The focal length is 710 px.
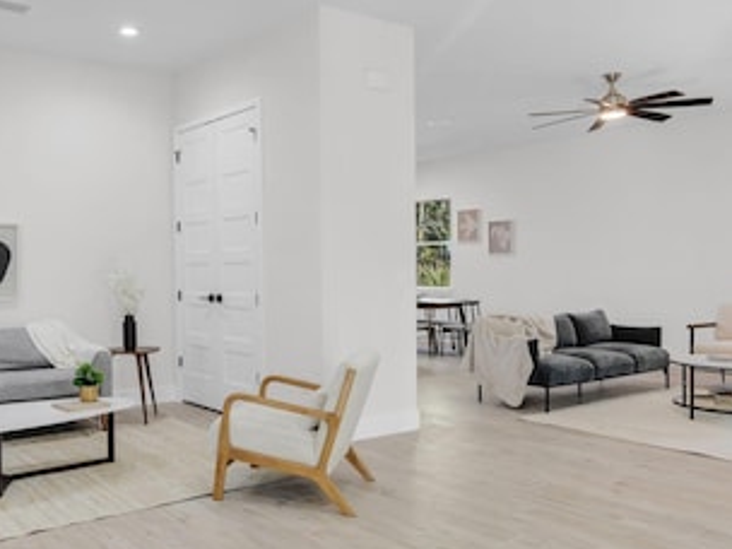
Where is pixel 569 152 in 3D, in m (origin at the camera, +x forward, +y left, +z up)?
(10.46, -2.66, 1.66)

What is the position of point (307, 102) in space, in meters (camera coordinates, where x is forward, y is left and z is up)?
(5.00, 0.44, 1.21)

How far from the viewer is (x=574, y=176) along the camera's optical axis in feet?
34.2

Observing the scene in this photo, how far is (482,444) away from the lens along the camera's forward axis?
208 inches

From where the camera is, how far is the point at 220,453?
381cm

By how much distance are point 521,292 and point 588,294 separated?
0.97 m

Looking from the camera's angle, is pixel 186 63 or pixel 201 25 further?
pixel 186 63

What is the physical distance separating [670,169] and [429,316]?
3.65 metres

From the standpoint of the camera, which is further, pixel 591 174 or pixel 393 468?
pixel 591 174

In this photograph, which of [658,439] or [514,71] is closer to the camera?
[658,439]

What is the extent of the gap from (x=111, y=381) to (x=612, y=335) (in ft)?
18.2

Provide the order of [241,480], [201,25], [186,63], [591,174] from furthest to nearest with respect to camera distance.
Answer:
[591,174]
[186,63]
[201,25]
[241,480]

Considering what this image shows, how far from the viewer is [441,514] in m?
3.78

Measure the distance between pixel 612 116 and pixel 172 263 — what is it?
428 centimetres

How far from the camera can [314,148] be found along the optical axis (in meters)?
4.94

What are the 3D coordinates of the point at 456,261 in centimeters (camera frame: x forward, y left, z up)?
(1184, -134, 20)

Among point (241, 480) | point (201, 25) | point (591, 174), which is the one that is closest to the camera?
point (241, 480)

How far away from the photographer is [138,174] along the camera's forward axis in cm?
622

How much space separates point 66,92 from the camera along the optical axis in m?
5.76

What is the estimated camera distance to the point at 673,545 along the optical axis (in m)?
3.55

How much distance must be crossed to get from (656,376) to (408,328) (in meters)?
4.38

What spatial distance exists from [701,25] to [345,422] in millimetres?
4252

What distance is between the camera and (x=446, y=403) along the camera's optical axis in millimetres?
6795
